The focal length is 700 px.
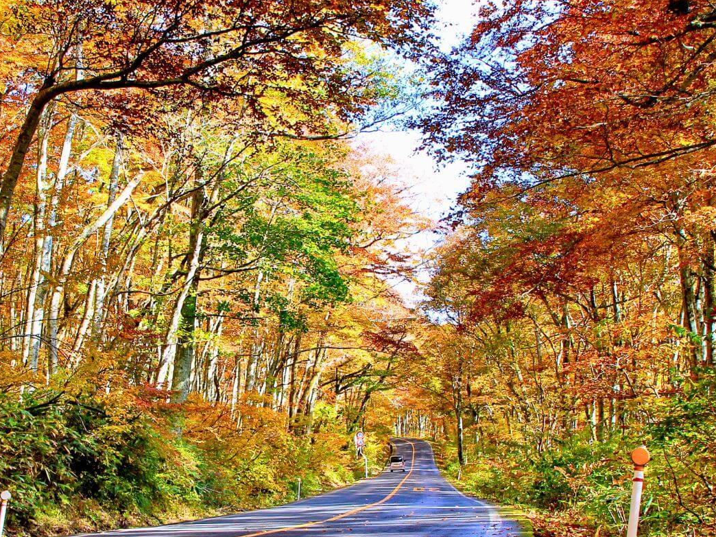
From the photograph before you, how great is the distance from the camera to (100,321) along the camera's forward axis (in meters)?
15.2

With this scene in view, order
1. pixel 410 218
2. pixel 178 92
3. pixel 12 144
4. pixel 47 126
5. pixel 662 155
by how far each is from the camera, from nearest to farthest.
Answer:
pixel 662 155
pixel 178 92
pixel 47 126
pixel 12 144
pixel 410 218

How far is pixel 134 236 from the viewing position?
15978 mm

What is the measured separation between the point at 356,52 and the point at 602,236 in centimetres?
543

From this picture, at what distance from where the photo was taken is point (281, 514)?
14777 millimetres

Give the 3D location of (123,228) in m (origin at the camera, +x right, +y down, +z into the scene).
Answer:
(-6.22, -1.07, 17.90)

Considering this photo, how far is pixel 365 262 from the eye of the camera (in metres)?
24.8

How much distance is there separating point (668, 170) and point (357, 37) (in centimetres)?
506

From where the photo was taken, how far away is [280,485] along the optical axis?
22.9 m

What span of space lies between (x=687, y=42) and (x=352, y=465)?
3735cm

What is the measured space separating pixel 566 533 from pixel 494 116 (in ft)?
22.9

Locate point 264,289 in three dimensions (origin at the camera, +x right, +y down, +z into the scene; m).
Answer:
(-2.96, 0.64, 21.49)

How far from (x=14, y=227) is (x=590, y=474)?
16.7 m

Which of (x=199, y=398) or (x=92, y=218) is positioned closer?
(x=92, y=218)

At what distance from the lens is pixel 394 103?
14.0 m

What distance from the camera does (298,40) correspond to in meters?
8.12

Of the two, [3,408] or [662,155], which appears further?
[3,408]

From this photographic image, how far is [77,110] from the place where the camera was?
37.6 feet

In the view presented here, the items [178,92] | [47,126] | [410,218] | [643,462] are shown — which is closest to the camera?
[643,462]

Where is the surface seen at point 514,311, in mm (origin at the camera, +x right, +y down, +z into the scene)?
(3149, 869, 14651)

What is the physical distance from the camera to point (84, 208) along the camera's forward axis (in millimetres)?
19203

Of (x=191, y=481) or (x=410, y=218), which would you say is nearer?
(x=191, y=481)

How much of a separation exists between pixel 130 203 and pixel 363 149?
9.38m
